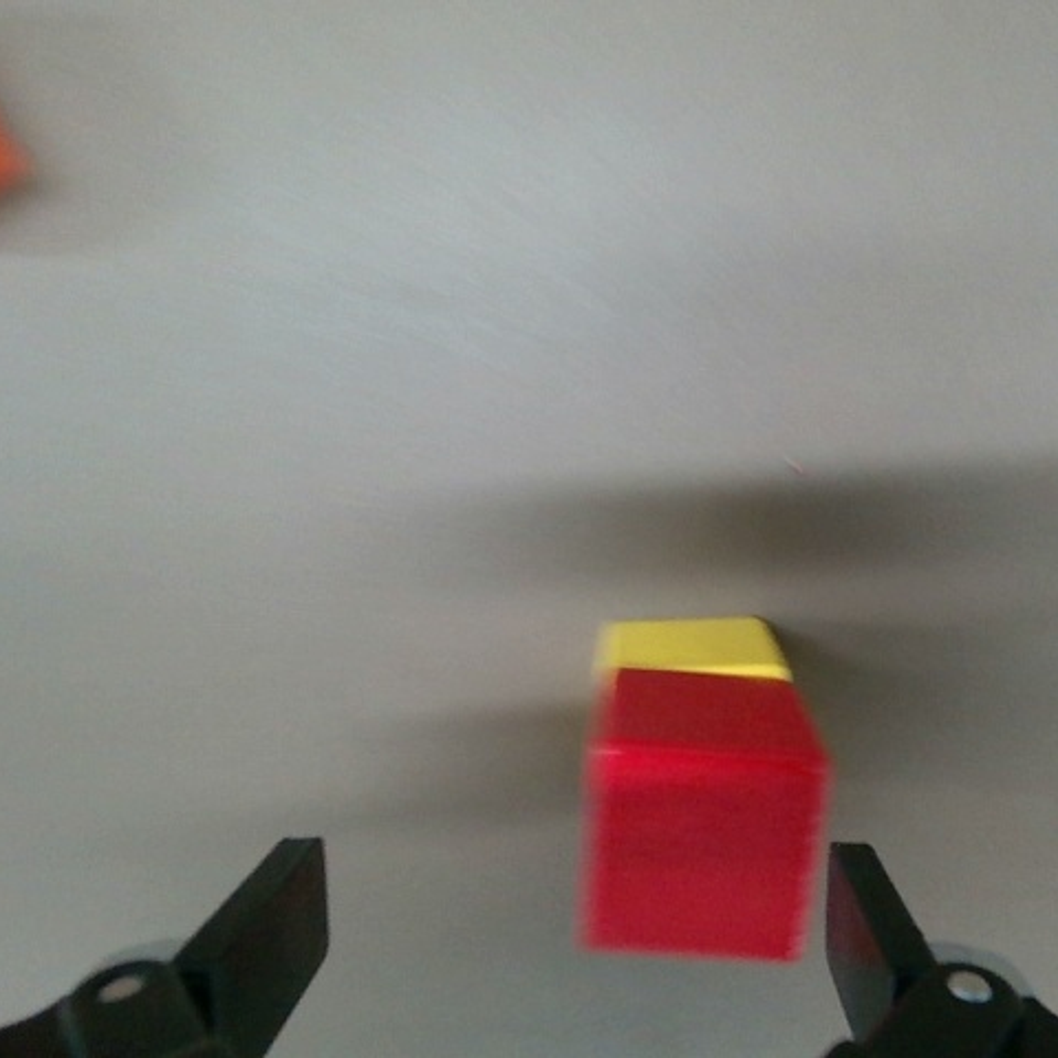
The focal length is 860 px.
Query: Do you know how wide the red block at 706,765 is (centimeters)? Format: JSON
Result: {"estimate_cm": 4.8}
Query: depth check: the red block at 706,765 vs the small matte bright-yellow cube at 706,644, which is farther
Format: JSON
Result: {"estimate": "small matte bright-yellow cube"}
